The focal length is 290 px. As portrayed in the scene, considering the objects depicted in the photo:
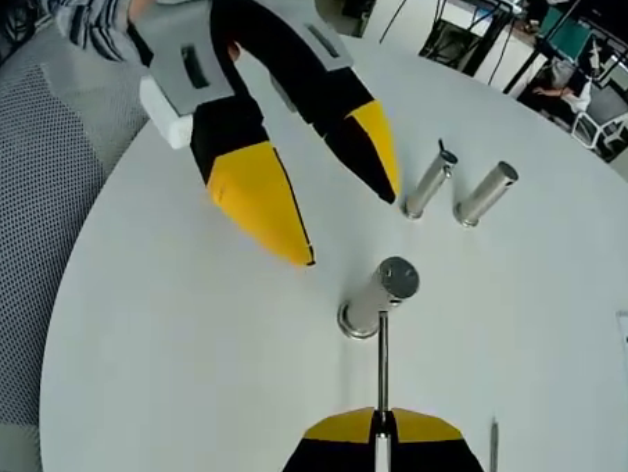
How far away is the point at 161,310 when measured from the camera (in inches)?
6.18

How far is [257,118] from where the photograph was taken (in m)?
0.097

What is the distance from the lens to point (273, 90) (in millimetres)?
287

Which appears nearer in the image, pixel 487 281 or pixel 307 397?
pixel 307 397

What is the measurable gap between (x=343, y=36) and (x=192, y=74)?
0.438 m

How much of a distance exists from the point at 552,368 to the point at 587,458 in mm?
112

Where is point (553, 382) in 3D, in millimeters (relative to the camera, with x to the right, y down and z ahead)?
(192, 115, 156)

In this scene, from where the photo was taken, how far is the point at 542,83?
1.452m

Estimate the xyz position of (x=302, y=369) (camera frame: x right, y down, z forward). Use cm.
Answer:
(-0.8, 7.3, 15.0)

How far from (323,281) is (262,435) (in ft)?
0.325

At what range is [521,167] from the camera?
0.982 feet

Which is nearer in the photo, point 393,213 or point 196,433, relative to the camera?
point 196,433

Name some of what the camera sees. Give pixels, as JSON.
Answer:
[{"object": "cotter pin", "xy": [381, 364]}]

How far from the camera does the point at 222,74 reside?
0.308ft

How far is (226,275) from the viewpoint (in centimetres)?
17.4

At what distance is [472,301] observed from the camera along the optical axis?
18.6cm

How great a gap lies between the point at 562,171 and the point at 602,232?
11.7 centimetres

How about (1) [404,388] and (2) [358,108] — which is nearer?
(2) [358,108]
